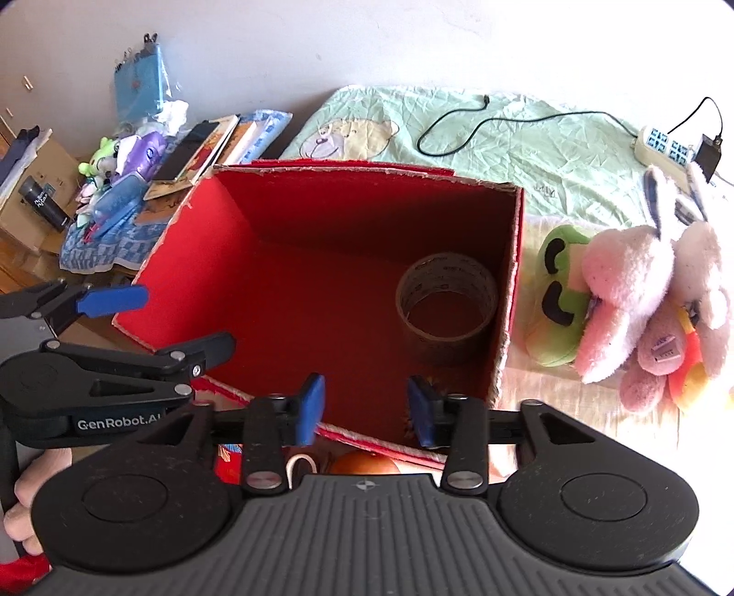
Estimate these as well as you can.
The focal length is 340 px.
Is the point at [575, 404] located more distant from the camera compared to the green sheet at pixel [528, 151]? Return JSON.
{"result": false}

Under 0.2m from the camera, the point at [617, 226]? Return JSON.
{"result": false}

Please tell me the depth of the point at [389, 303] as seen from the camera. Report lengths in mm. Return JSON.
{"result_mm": 339}

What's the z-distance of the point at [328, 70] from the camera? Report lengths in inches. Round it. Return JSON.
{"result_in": 23}

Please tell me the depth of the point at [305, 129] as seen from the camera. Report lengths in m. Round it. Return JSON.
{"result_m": 0.54}

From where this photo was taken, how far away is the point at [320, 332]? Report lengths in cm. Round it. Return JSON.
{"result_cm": 34}

